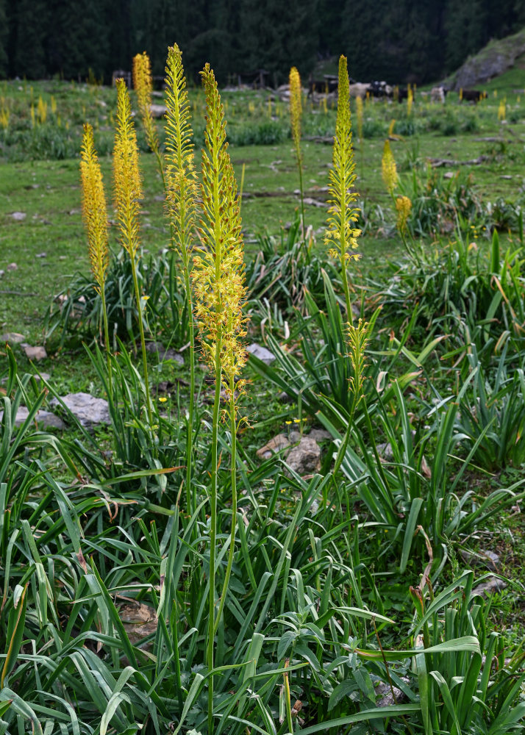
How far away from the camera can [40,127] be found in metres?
14.4

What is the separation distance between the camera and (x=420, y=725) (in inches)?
74.2

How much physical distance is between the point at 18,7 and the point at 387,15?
22.8 meters

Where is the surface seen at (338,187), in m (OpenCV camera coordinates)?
(0.28, -0.65, 2.28)

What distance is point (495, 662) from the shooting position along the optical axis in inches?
81.4

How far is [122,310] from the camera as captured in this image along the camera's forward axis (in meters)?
4.95

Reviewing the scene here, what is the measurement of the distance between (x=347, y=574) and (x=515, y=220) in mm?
6113

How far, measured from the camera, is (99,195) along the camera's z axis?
267 cm

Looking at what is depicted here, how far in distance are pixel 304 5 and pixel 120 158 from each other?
38.3 meters

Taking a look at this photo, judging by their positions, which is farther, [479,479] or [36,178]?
[36,178]

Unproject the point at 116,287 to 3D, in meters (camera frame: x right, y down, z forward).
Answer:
(-1.15, -0.63, 4.96)

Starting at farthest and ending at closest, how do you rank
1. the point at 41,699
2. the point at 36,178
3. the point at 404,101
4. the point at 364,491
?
1. the point at 404,101
2. the point at 36,178
3. the point at 364,491
4. the point at 41,699

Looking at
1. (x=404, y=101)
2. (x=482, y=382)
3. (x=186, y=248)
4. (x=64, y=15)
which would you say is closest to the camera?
(x=186, y=248)

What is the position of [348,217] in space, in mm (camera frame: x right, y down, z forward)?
(312, -541, 2283)

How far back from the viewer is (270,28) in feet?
114

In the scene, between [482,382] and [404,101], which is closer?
[482,382]

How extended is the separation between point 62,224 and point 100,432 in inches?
212

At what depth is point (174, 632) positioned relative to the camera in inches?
70.2

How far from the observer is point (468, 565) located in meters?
2.50

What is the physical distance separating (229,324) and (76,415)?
263cm

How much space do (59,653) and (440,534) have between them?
61.6 inches

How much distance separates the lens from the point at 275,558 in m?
2.34
